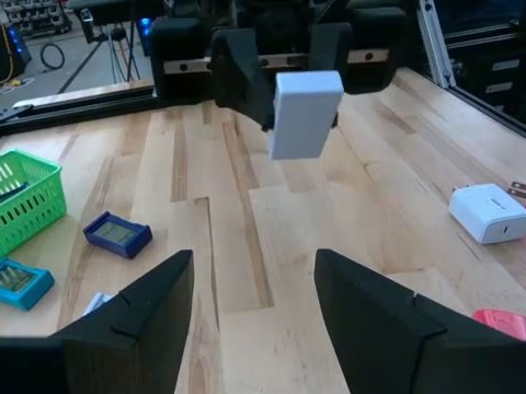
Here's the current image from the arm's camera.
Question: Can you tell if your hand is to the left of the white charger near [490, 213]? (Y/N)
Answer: Y.

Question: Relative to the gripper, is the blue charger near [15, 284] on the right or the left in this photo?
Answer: Left.

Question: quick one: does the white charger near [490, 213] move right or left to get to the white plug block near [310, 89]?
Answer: Left.

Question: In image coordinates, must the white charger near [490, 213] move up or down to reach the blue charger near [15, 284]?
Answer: Down.

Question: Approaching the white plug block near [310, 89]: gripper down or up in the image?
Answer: Up.

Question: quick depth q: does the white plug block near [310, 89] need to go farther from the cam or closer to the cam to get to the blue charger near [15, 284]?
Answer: Farther.

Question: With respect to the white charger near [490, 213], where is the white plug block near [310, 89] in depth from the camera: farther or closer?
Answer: Closer.

